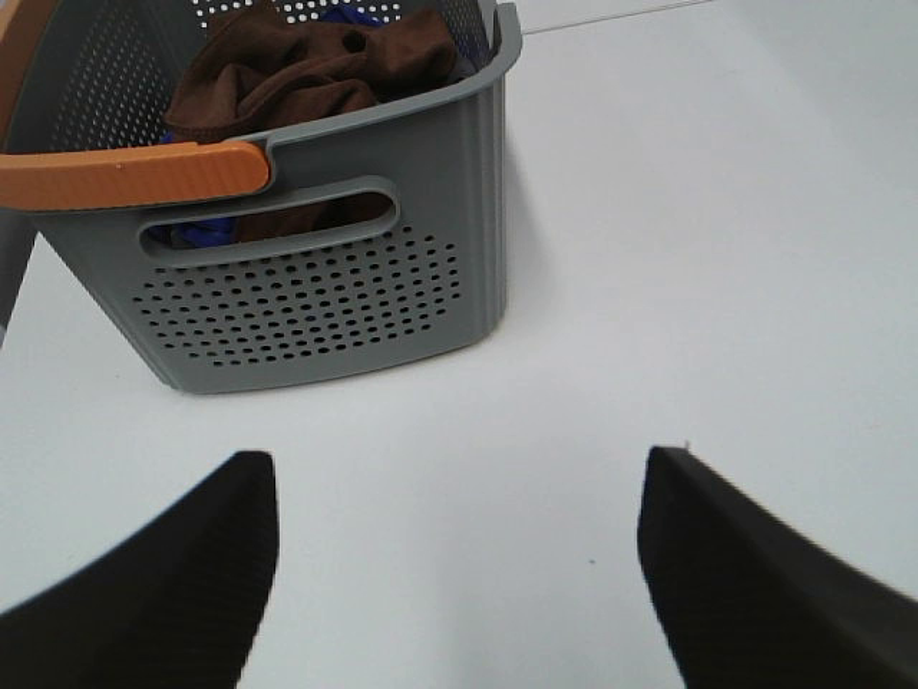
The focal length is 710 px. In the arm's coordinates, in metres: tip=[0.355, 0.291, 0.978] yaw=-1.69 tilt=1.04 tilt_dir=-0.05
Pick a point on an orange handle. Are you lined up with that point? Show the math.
Orange handle: at (136, 175)
Where the gripper would land if lowered vertically: below the image
Gap right in the image ≈ -0.138 m
Gap up in the image ≈ 0.174 m
Image right, in the arm's axes = (cos(yaw), sin(yaw)) = (cos(-1.69), sin(-1.69)) = (-0.119, -0.993)
Image up, in the arm's axes = (-sin(yaw), cos(yaw)) = (0.993, -0.119)
Move = gap right · image right + gap up · image up = -0.138 · (-0.119, -0.993) + 0.174 · (0.993, -0.119) = (0.189, 0.116) m
New position = tip + move = (0.355, 0.291) + (0.189, 0.116) = (0.544, 0.407) m
Distance to move = √(0.189² + 0.116²) = 0.222 m
Lined up (within 0.02 m)? 0.222 ≥ 0.02, so no
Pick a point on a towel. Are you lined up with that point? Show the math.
Towel: at (309, 72)
Where the gripper would land if lowered vertically: below the image
Gap right in the image ≈ -0.099 m
Gap up in the image ≈ 0.324 m
Image right, in the arm's axes = (cos(yaw), sin(yaw)) = (cos(-1.69), sin(-1.69)) = (-0.119, -0.993)
Image up, in the arm's axes = (-sin(yaw), cos(yaw)) = (0.993, -0.119)
Move = gap right · image right + gap up · image up = -0.099 · (-0.119, -0.993) + 0.324 · (0.993, -0.119) = (0.334, 0.060) m
New position = tip + move = (0.355, 0.291) + (0.334, 0.060) = (0.689, 0.351) m
Distance to move = √(0.334² + 0.060²) = 0.339 m
Lined up (within 0.02 m)? 0.339 ≥ 0.02, so no
